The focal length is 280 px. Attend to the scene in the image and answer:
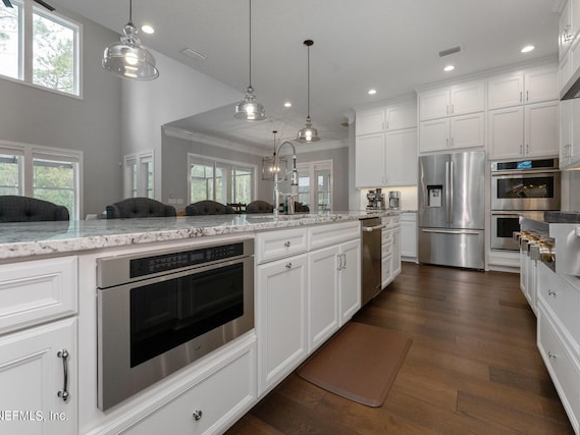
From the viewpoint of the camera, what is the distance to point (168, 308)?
2.80 ft

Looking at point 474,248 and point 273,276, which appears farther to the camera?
point 474,248

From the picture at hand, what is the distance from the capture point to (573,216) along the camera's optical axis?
141 cm

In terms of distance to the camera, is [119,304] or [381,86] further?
[381,86]

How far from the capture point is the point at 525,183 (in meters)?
3.69

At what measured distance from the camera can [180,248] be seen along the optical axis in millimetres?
874

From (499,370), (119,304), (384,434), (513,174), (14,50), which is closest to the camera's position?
(119,304)

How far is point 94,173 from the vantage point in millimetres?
6378

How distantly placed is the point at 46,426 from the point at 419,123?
198 inches

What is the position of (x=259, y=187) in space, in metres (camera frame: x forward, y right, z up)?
(9.01, -1.01, 0.96)

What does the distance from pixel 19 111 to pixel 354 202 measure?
260 inches

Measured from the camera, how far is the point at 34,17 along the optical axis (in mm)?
5207

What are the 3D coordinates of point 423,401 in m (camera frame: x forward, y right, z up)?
(1.36, 0.64, -0.89)

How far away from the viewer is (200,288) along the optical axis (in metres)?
0.95

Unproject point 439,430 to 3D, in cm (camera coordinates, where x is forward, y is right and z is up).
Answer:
(119, 63, -90)

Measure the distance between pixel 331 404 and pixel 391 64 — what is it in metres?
3.99

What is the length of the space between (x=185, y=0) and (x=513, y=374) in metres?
3.79

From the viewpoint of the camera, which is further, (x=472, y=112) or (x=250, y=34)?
(x=472, y=112)

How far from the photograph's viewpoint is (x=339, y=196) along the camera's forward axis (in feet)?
26.5

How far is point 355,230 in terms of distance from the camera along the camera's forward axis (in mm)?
2150

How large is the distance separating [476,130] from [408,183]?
3.90 feet

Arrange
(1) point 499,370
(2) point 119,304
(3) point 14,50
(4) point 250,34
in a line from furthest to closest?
1. (3) point 14,50
2. (4) point 250,34
3. (1) point 499,370
4. (2) point 119,304

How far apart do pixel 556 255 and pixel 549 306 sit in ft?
1.85
